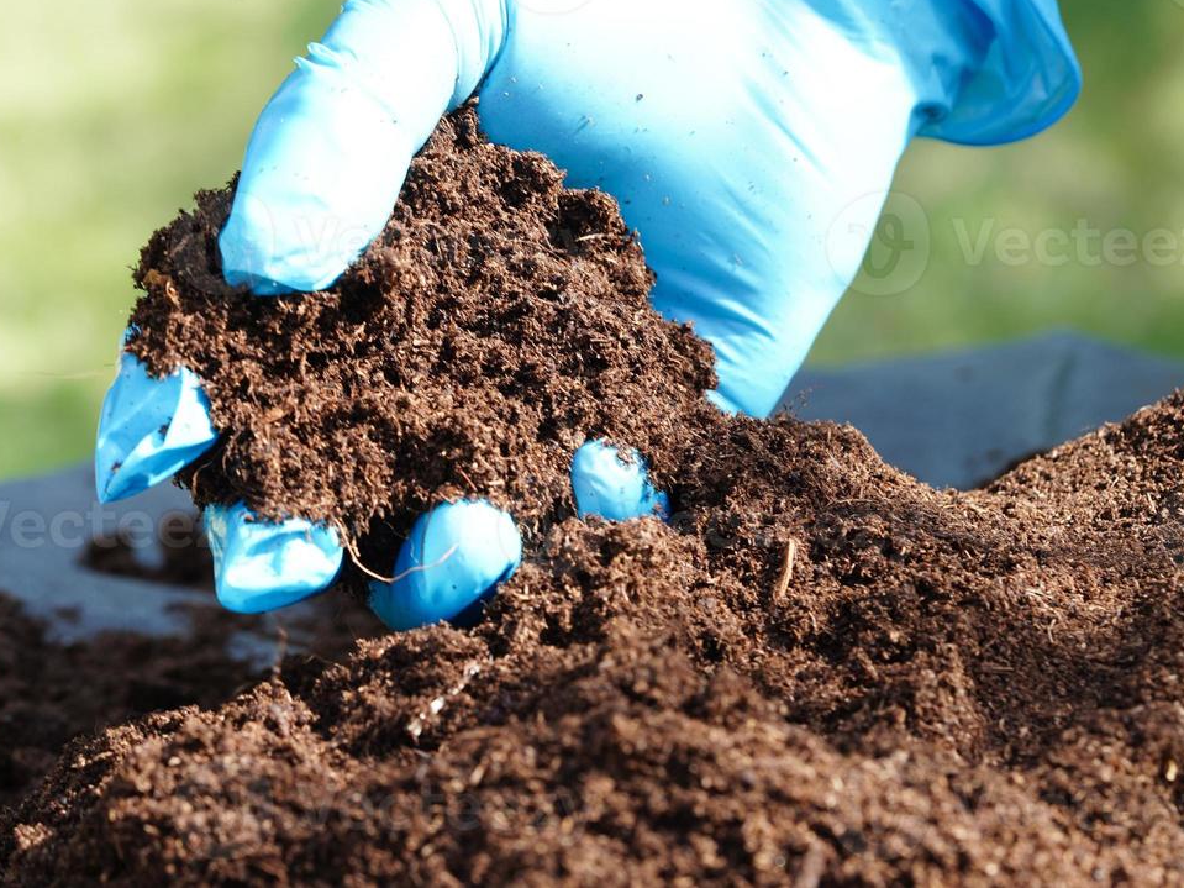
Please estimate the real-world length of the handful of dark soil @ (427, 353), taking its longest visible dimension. 3.6 in
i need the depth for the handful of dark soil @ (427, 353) 14.6 in
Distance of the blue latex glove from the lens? 16.2 in
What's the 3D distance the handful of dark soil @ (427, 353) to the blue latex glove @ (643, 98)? 2.8 in
